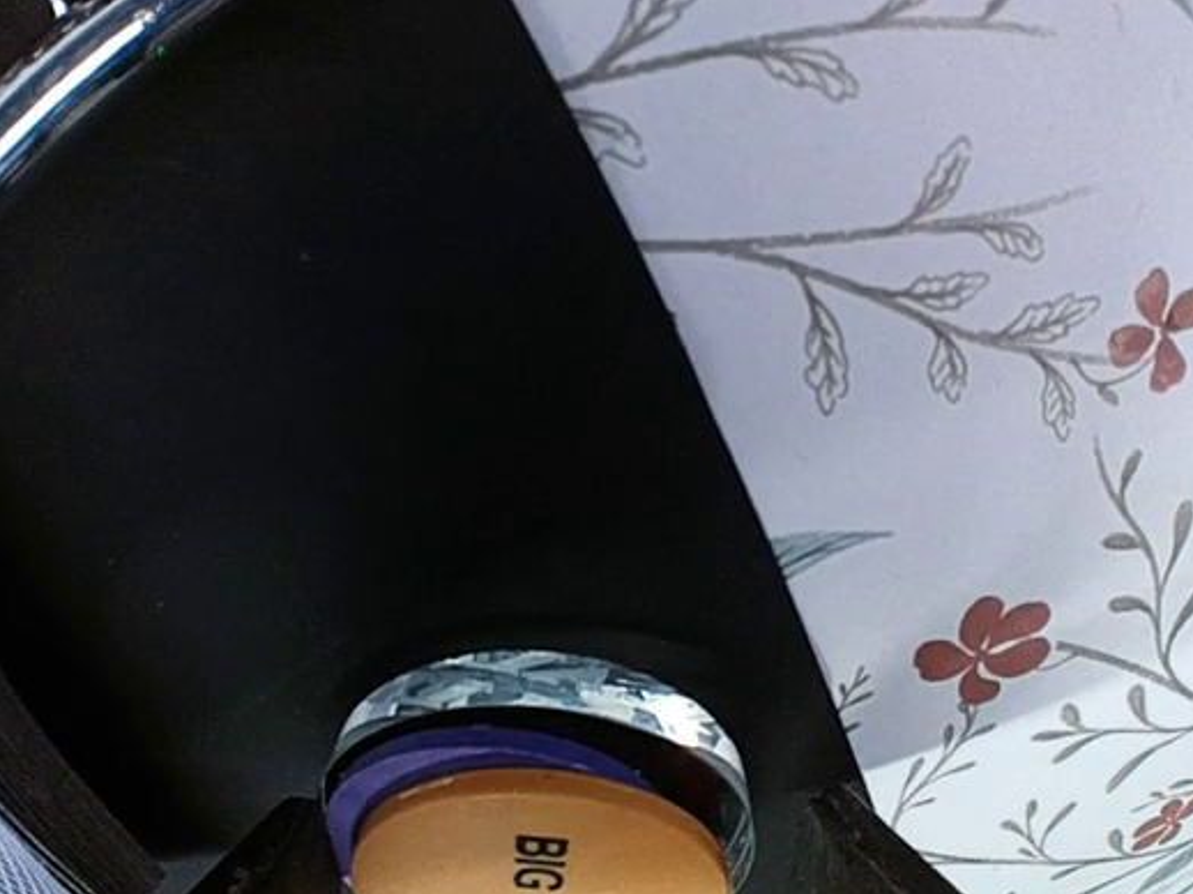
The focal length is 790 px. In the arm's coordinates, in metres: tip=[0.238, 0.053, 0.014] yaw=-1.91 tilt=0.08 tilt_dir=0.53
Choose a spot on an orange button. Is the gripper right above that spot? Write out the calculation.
Orange button: pixel (517, 876)
Going straight down, the gripper lands at: (565, 834)
Gap right in the picture ≈ -0.006 m
Gap up in the picture ≈ 0.002 m
Picture right, in the arm's axes = (cos(yaw), sin(yaw)) = (cos(-1.91), sin(-1.91)) = (-0.333, -0.943)
Picture up, in the arm's axes = (-sin(yaw), cos(yaw)) = (0.943, -0.333)
Move = gap right * picture right + gap up * picture up = -0.006 * (-0.333, -0.943) + 0.002 * (0.943, -0.333) = (0.004, 0.005) m
New position = tip + move = (0.238, 0.053) + (0.004, 0.005) = (0.242, 0.058) m
Length of the move = sqrt(0.004^2 + 0.005^2) = 0.006 m
Lined up (within 0.02 m)? 0.006 < 0.02, so yes
